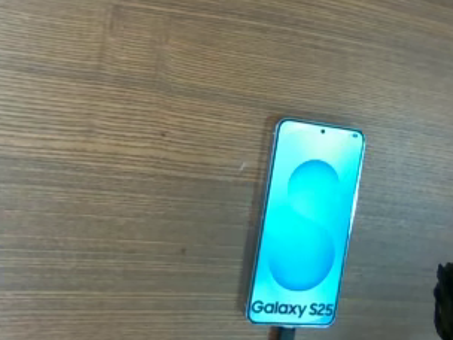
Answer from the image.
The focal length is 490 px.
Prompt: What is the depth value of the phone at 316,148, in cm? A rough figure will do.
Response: 34 cm

